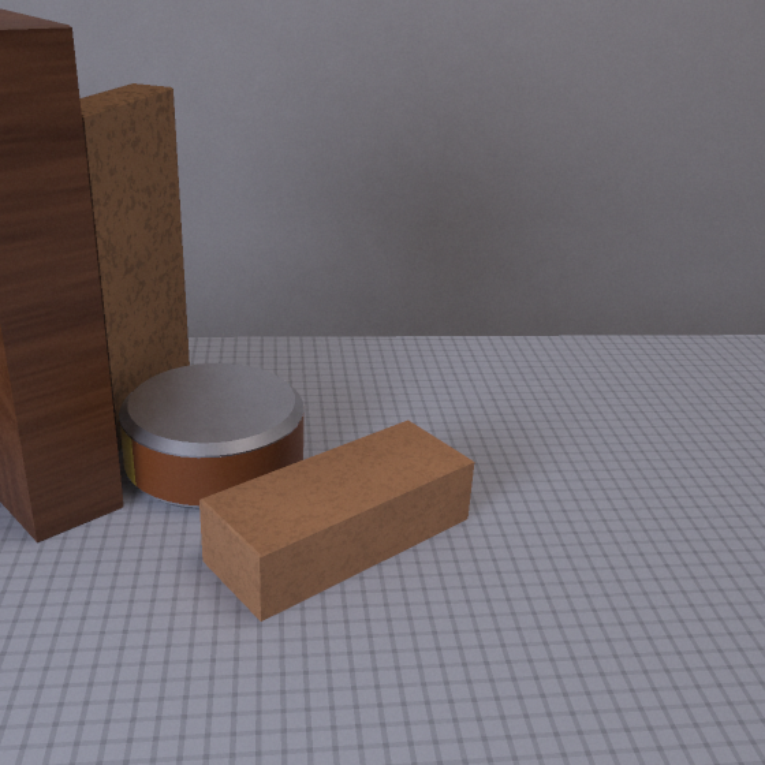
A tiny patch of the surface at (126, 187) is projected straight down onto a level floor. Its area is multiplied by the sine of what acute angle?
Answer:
0 degrees
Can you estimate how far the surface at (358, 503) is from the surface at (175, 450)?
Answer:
9 centimetres
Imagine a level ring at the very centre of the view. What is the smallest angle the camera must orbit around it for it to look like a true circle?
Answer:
62 degrees
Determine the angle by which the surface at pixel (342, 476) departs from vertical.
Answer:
90 degrees
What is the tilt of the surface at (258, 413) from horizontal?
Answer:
0 degrees
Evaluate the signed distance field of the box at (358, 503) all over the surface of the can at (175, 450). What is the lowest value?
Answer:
2 centimetres
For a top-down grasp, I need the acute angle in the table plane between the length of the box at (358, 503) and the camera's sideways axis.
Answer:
40 degrees
